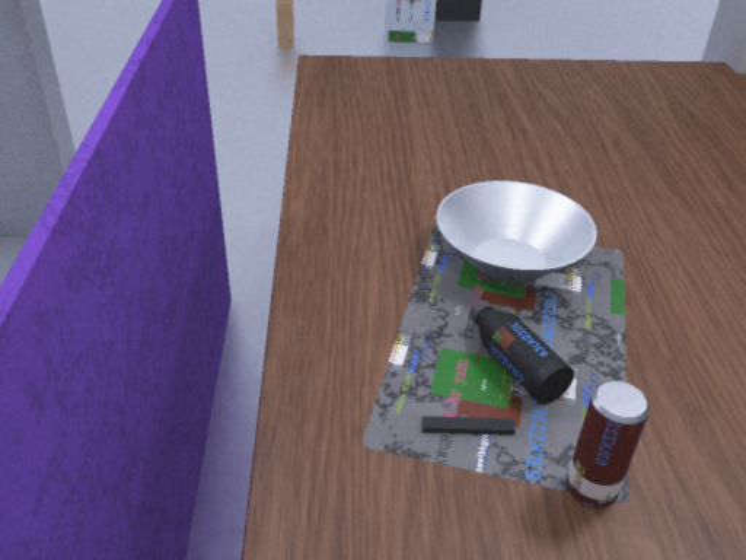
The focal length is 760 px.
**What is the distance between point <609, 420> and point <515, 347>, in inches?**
approx. 8.0 inches

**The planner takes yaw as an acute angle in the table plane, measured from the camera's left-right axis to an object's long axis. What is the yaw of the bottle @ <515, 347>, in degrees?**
approx. 61°

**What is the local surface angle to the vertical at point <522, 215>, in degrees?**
approx. 41°

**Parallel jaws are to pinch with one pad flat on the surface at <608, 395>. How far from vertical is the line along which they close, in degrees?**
approx. 0°

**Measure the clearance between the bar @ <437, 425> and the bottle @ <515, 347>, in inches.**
approx. 1.4 inches

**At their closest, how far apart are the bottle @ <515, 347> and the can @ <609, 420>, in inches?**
approx. 3.4 inches

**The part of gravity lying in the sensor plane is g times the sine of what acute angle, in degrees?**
approx. 52°

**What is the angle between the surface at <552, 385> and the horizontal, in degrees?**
approx. 90°

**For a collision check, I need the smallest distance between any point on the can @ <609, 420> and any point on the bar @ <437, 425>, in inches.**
approx. 2.8 inches

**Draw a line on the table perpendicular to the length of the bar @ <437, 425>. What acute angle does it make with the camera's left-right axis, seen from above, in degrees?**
approx. 89°

